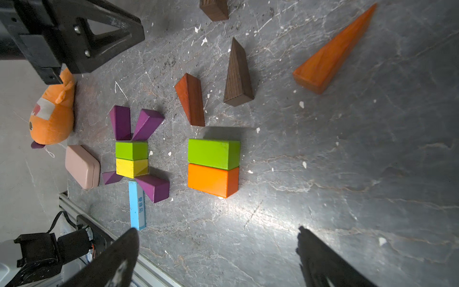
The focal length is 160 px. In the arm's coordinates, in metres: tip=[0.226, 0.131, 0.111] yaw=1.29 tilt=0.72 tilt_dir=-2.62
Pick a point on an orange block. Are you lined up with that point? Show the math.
Orange block: at (215, 181)
Spot straight below the gripper: (271, 193)
Offset right in the image ≈ -0.055 m
Offset up in the image ≈ 0.011 m
Image right, in the arm's axes = (cos(yaw), sin(yaw)) = (cos(1.29), sin(1.29)) = (0.277, 0.961)
Image up, in the arm's axes = (-sin(yaw), cos(yaw)) = (-0.961, 0.277)
Move = offset right × image right + offset up × image up = -0.055 × (0.277, 0.961) + 0.011 × (-0.961, 0.277) = (-0.026, -0.050) m
Goal = tip + move = (0.226, 0.131) + (-0.026, -0.050) = (0.200, 0.081) m
Distance to move = √((-0.026)² + (-0.050)²) = 0.056 m
Lined up (within 0.02 m)? 0.056 ≥ 0.02, so no
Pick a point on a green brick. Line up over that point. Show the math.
Green brick: at (215, 153)
Spot straight below the gripper: (271, 193)
Offset right in the image ≈ -0.055 m
Offset up in the image ≈ 0.041 m
Image right, in the arm's axes = (cos(yaw), sin(yaw)) = (cos(1.29), sin(1.29)) = (0.277, 0.961)
Image up, in the arm's axes = (-sin(yaw), cos(yaw)) = (-0.961, 0.277)
Move = offset right × image right + offset up × image up = -0.055 × (0.277, 0.961) + 0.041 × (-0.961, 0.277) = (-0.055, -0.041) m
Goal = tip + move = (0.226, 0.131) + (-0.055, -0.041) = (0.171, 0.090) m
Distance to move = √((-0.055)² + (-0.041)²) = 0.069 m
Lined up to begin with (within 0.02 m)? 0.069 ≥ 0.02, so no
